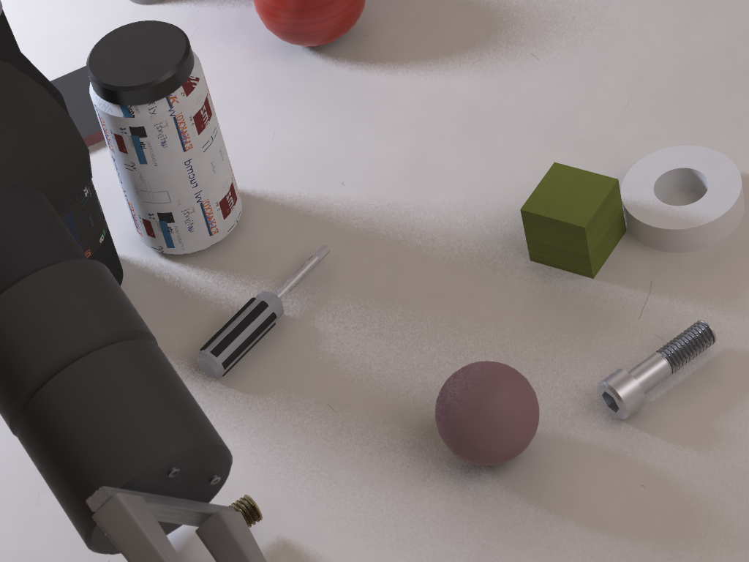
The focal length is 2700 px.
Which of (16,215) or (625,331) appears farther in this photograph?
(625,331)

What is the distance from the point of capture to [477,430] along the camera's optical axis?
1436mm

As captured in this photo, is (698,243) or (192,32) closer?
(698,243)

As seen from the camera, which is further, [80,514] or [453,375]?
[453,375]

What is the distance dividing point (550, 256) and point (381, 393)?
0.432 feet

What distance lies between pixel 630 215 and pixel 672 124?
0.327ft

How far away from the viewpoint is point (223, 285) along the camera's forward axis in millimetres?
1611

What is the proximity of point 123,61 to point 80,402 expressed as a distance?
503 millimetres

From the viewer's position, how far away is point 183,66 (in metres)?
1.55

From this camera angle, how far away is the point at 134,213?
162.0 centimetres

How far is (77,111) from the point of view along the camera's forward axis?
1.74 metres

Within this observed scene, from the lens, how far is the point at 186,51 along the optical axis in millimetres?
1553

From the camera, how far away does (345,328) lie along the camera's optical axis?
156.7cm

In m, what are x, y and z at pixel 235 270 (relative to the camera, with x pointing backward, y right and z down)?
(-1.618, -0.084, -0.006)

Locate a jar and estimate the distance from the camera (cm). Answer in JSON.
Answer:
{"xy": [163, 137], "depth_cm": 156.2}

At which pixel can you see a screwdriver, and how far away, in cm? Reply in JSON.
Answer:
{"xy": [250, 323], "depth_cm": 155.9}

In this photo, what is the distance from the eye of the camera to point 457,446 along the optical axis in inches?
56.95

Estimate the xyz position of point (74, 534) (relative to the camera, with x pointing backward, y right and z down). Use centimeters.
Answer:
(-149.3, -16.6, 14.0)

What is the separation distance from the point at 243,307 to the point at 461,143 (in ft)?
0.62
